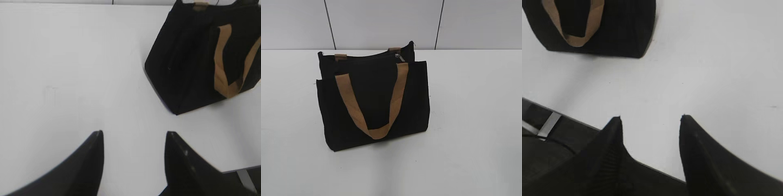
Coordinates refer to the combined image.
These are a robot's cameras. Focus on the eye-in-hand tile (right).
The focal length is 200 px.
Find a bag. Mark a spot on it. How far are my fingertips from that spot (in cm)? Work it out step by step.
Where the fingertips would meet: pixel (651, 132), depth ≈ 12.1 cm
Bag: pixel (615, 29), depth ≈ 38.2 cm
Forward = object depth - fingertip depth = 38.2 - 12.1 = 26.1 cm
Right of the fingertips ≈ -7.0 cm
Down from the fingertips ≈ -14.3 cm
Total distance = √(forward² + right² + down²) = √(26.1² + (-7.0)² + (-14.3)²) = 30.6 cm
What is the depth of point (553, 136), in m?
1.175
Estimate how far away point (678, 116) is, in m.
0.352
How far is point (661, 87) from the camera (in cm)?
38.6
